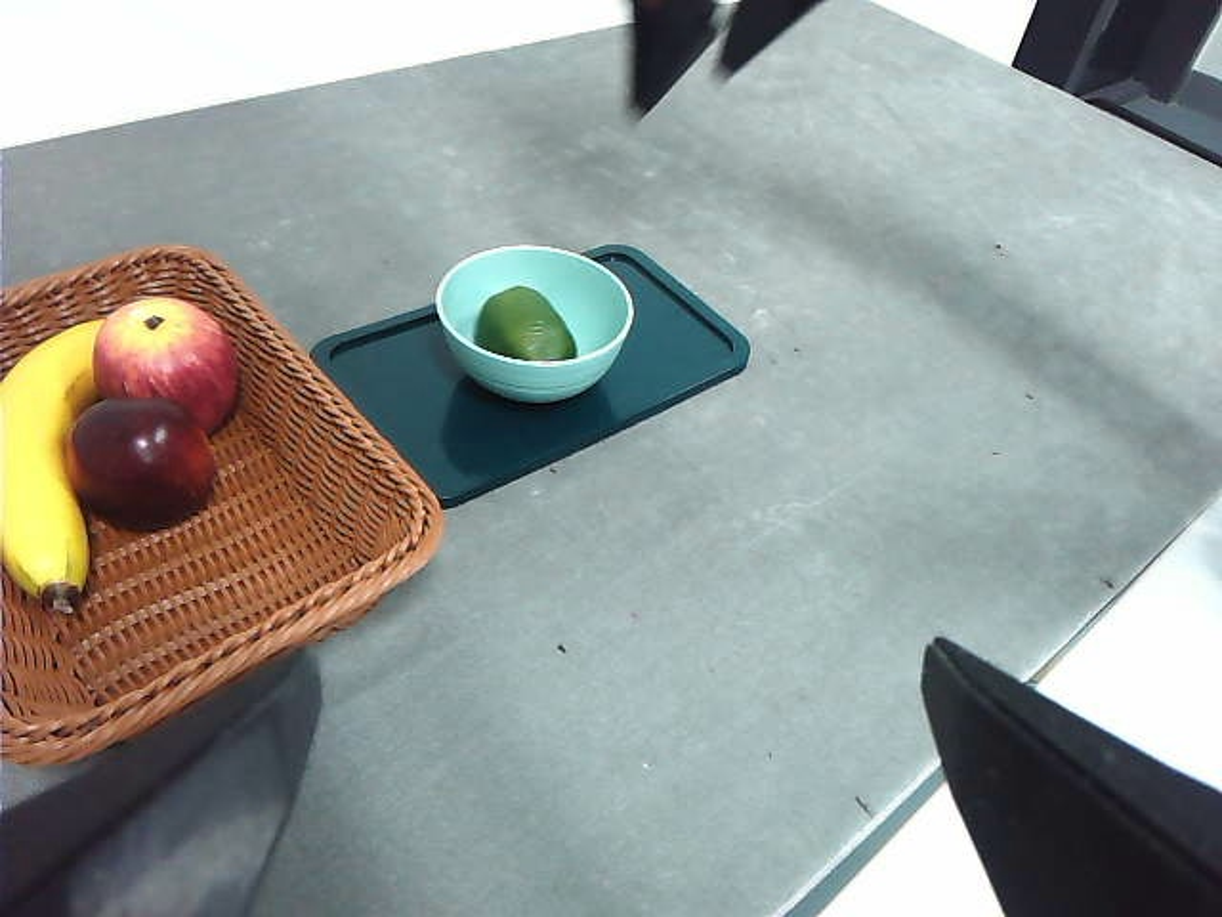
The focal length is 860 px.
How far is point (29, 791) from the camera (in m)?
0.360
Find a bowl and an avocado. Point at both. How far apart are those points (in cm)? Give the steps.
Bowl: at (470, 289), depth ≈ 55.3 cm
Avocado: at (524, 323), depth ≈ 52.8 cm
Difference across the image ≈ 4.5 cm
Depth difference = 55.3 − 52.8 = 2.5 cm
Straight-line distance = √(difference across the image² + depth difference²) = √(4.5² + 2.5²) = 5.1 cm
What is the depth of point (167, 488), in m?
0.422
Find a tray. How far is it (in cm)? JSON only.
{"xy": [667, 352], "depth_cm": 60.4}
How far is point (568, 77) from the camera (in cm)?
87.9
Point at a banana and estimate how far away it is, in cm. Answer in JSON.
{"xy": [35, 480], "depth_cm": 40.8}
